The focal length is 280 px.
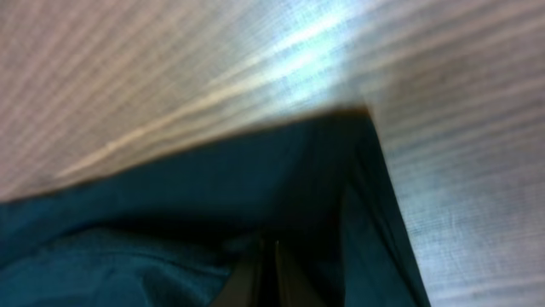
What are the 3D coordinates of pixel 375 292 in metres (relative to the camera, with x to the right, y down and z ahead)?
(0.065, 0.087, 0.171)

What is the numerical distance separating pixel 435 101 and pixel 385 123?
0.024m

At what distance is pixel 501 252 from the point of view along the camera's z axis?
0.470 ft

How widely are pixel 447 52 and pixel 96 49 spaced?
0.195 meters

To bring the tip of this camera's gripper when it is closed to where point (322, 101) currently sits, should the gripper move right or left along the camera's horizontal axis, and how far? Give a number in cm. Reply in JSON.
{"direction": "right", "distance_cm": 2.7}

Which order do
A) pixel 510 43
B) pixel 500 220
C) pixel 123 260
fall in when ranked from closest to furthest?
pixel 510 43
pixel 500 220
pixel 123 260

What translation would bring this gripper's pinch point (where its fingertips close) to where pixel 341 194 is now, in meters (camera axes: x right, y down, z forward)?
(0.041, -0.010, 0.064)

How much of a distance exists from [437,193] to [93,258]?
26.9 centimetres

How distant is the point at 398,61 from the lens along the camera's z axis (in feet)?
0.414

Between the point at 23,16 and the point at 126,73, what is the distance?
0.082 m

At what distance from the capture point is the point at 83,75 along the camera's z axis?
0.601 ft

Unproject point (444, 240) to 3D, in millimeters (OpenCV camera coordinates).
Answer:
(96, 48, 150)

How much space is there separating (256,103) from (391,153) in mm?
76

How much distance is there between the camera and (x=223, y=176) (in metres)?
0.178

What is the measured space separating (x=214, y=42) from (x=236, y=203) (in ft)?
0.326

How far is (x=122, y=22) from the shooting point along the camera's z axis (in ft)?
0.527

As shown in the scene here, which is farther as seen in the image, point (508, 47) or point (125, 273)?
point (125, 273)

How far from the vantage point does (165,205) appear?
202 mm

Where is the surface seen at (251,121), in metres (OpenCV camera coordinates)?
(-0.011, -0.018, 0.158)

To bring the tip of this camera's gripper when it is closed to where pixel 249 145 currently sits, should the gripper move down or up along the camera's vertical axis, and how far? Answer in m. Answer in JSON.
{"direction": "up", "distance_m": 0.039}

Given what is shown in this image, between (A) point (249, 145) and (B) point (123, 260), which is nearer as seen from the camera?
(A) point (249, 145)

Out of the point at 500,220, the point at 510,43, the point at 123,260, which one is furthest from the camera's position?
the point at 123,260

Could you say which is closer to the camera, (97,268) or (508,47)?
(508,47)

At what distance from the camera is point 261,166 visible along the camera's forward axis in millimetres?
167

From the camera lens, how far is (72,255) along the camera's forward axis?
0.246 meters

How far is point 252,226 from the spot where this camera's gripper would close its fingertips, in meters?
0.093

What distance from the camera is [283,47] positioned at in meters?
0.139
